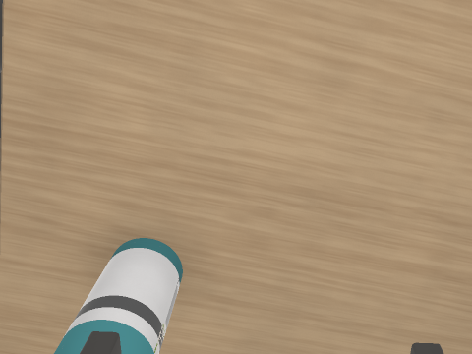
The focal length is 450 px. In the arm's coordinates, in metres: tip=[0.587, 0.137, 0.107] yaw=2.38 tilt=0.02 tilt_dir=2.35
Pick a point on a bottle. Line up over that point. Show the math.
Bottle: at (130, 299)
Going straight down, the gripper lands at: (265, 154)
Offset right in the image ≈ -0.084 m
Offset up in the image ≈ -0.073 m
Image right, in the arm's axes = (cos(yaw), sin(yaw)) = (cos(2.38), sin(2.38)) = (-0.724, 0.690)
Image up, in the arm's axes = (-sin(yaw), cos(yaw)) = (-0.690, -0.724)
Move = offset right × image right + offset up × image up = -0.084 × (-0.724, 0.690) + (-0.073) × (-0.690, -0.724) = (0.111, -0.005) m
Goal = tip + move = (0.587, 0.137) + (0.111, -0.005) = (0.698, 0.132) m
Length of the move = √(0.111² + (-0.005)²) = 0.111 m
Lined up already (within 0.02 m)? 0.111 ≥ 0.02, so no
